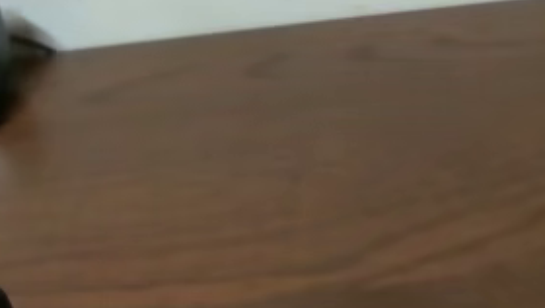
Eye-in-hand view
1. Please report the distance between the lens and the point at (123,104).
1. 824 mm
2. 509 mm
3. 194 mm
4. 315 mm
2
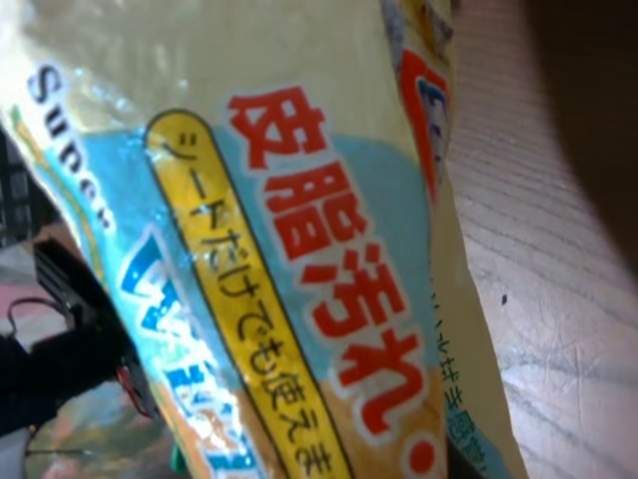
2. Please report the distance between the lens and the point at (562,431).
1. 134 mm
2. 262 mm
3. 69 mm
3
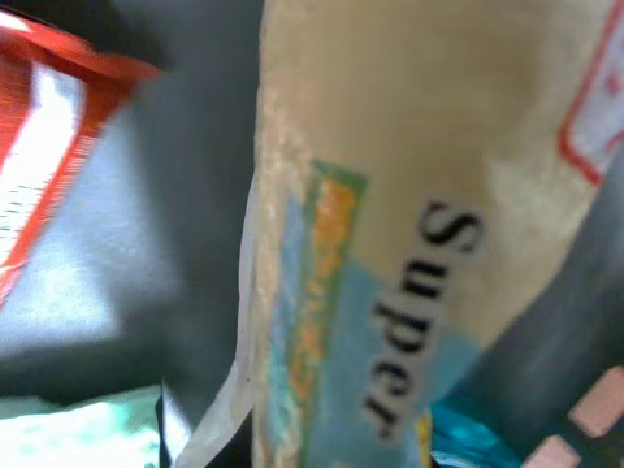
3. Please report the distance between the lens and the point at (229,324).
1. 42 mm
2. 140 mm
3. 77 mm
2
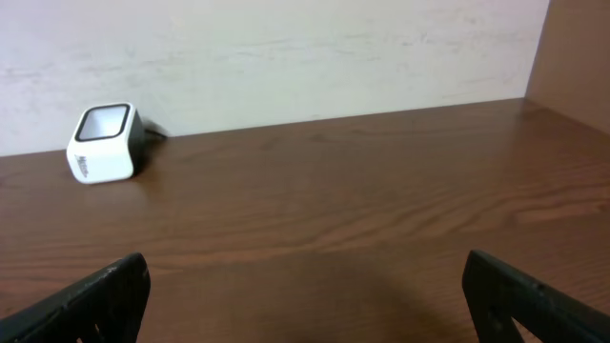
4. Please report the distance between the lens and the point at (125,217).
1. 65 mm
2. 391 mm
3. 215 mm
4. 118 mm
2
